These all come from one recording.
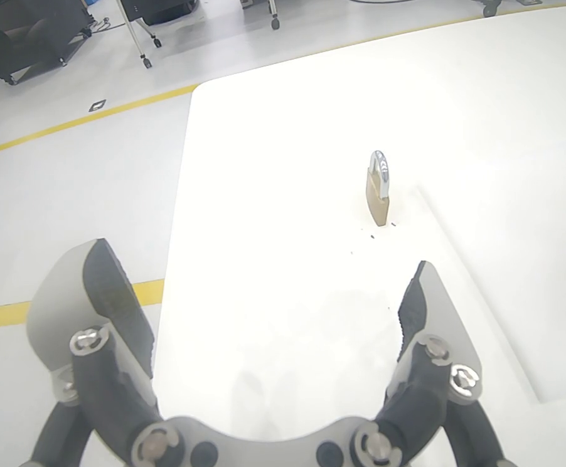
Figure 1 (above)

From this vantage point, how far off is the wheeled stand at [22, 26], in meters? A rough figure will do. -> In this image, the depth of the wheeled stand at [22, 26] is roughly 2.5 m.
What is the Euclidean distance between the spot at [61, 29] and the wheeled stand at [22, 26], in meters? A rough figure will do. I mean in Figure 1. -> The vector from the spot at [61, 29] to the wheeled stand at [22, 26] has a length of 0.4 m.
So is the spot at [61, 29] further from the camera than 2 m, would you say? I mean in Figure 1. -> yes
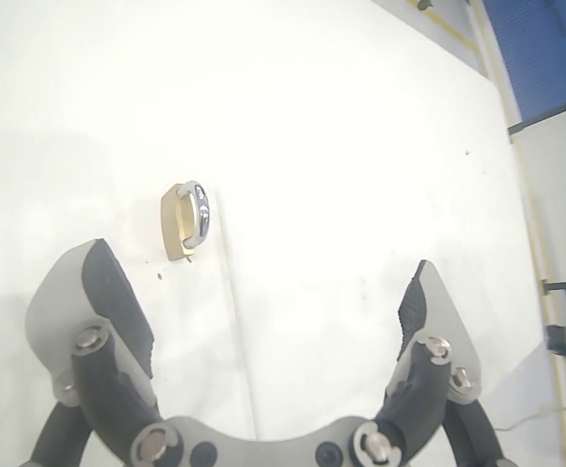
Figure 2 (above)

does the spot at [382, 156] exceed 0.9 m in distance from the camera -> no
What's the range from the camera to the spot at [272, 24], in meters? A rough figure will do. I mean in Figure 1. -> The distance between the camera and the spot at [272, 24] comes out to 2.3 m.
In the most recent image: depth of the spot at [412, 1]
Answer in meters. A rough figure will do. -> The range from the camera to the spot at [412, 1] is 2.1 m.
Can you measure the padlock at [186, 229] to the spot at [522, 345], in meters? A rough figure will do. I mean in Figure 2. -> The segment joining the padlock at [186, 229] and the spot at [522, 345] has a length of 0.7 m.
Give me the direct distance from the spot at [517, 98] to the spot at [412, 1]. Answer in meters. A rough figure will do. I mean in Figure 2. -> The distance separating the spot at [517, 98] and the spot at [412, 1] is roughly 1.3 m.
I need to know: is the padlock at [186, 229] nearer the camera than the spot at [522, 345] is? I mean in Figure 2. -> yes
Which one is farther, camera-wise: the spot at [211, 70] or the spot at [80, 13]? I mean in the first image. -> Of the two, the spot at [211, 70] and the spot at [80, 13], the farther is the spot at [80, 13].
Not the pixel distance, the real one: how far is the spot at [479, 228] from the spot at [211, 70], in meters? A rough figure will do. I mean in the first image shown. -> The spot at [479, 228] and the spot at [211, 70] are 2.2 m apart.
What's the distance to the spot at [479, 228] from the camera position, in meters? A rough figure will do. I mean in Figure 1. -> The distance between the camera and the spot at [479, 228] comes out to 0.3 m.
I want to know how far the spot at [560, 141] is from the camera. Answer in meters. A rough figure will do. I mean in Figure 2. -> Measured from the camera, the spot at [560, 141] is 2.4 m away.
